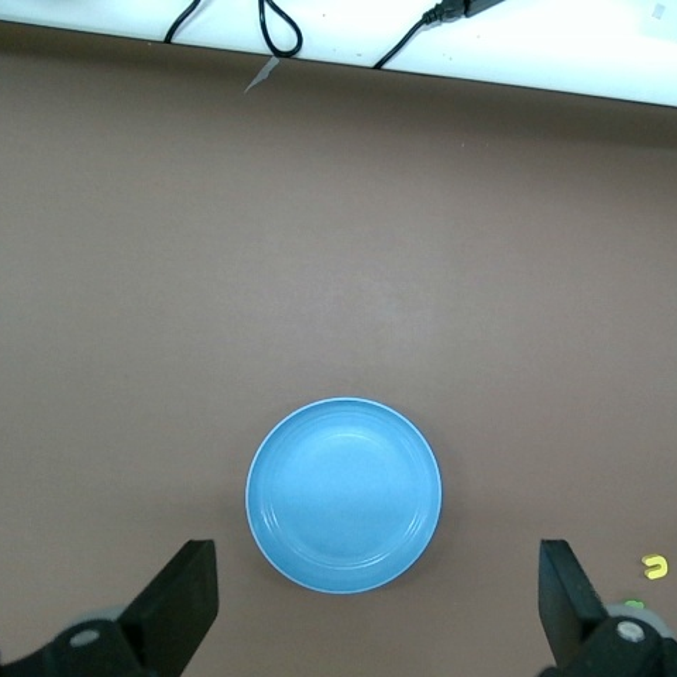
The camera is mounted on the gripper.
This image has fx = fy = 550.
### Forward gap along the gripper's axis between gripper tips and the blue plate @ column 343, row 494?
Roughly 39.7 centimeters

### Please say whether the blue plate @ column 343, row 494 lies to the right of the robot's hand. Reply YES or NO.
NO

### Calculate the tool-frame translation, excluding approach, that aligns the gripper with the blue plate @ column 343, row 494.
Left 6.4 centimeters; down 13.0 centimeters

